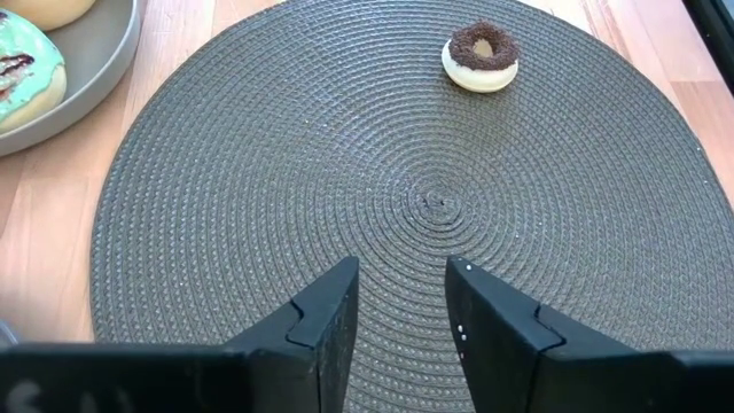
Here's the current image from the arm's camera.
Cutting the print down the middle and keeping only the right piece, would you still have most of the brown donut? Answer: yes
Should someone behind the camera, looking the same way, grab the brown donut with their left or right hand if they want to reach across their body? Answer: left
